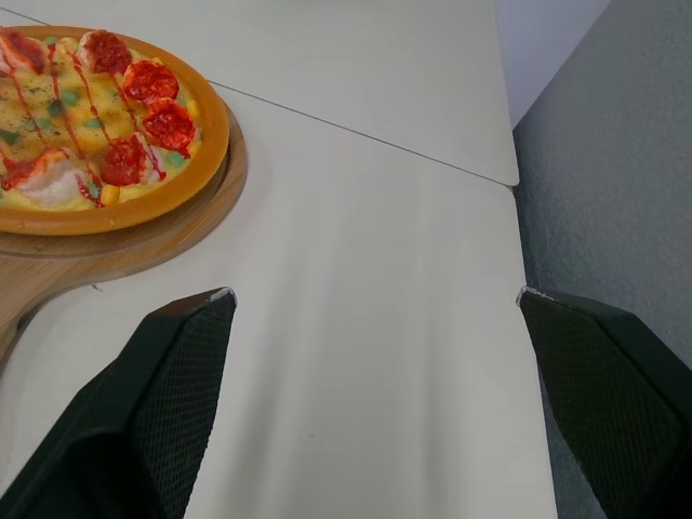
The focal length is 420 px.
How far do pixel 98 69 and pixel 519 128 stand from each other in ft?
1.336

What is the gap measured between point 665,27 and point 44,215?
40.7 centimetres

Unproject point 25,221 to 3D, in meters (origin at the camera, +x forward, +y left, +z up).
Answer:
(0.192, 0.147, 0.018)

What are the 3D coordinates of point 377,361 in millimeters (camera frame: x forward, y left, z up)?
(229, -16, -55)

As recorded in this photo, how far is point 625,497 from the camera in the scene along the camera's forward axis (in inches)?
2.64

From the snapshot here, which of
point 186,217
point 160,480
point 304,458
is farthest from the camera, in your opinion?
point 186,217

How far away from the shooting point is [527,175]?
0.414 m

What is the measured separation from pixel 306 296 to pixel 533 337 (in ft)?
0.501

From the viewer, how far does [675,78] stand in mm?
272

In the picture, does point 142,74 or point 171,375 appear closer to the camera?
point 171,375

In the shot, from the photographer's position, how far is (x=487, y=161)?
36.8 centimetres

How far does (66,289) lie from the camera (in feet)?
0.647

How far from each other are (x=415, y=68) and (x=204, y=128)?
0.836 feet

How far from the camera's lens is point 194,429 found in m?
0.075

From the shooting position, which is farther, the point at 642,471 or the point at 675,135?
the point at 675,135

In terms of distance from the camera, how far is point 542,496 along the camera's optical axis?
215 millimetres

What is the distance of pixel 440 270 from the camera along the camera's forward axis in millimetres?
280

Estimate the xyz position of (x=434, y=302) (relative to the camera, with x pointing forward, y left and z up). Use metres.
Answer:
(0.264, -0.053, -0.026)

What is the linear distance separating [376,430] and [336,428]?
0.068 feet

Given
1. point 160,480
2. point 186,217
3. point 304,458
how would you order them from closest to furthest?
1. point 160,480
2. point 304,458
3. point 186,217

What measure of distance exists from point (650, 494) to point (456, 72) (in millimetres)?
451

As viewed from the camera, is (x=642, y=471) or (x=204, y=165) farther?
(x=204, y=165)

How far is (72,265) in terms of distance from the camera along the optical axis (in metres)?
0.199
